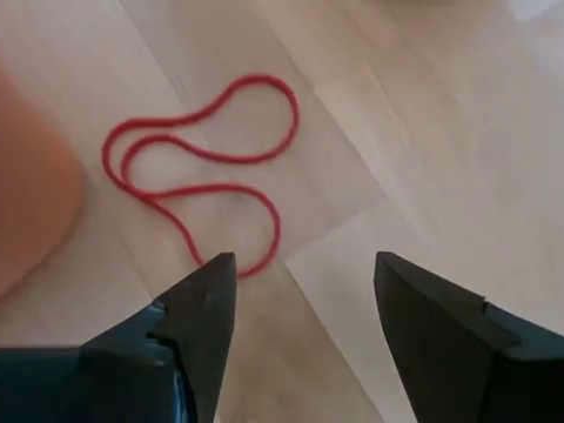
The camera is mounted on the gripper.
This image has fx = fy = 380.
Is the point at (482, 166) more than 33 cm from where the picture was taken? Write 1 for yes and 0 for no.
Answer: 0
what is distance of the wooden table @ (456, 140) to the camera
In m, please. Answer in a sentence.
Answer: From the viewpoint of this photo, the wooden table @ (456, 140) is 0.156 m away.
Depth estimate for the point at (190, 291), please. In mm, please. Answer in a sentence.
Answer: The point at (190, 291) is at a depth of 80 mm.
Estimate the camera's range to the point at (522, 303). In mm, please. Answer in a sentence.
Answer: Relative to the camera, the point at (522, 303) sits at a depth of 144 mm.
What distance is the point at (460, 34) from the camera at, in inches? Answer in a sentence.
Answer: In this image, the depth of the point at (460, 34) is roughly 6.5 in.
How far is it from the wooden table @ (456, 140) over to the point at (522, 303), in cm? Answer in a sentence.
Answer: Measured point to point, the wooden table @ (456, 140) and the point at (522, 303) are 6.6 cm apart.
